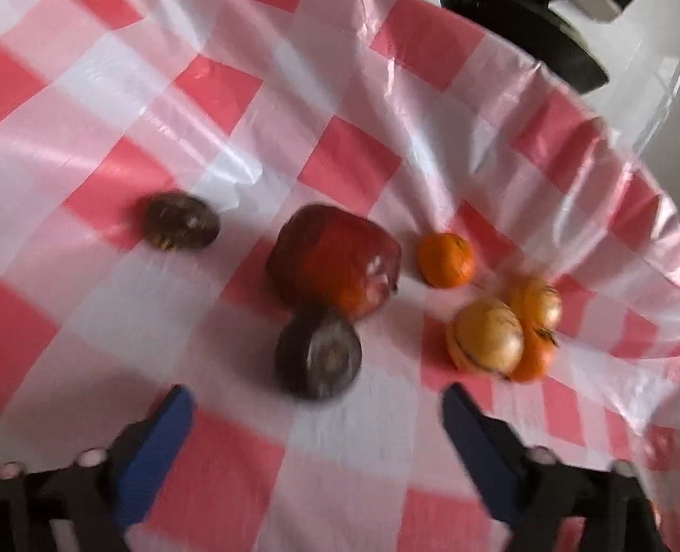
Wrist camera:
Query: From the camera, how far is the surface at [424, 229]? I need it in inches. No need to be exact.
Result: 9
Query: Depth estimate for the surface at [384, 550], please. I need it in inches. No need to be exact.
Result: 4
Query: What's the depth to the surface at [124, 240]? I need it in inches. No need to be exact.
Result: 6
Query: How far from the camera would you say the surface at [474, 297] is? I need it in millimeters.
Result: 242
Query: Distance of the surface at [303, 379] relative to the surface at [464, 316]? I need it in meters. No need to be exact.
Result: 0.10
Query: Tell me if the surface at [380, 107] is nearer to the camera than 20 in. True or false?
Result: True.
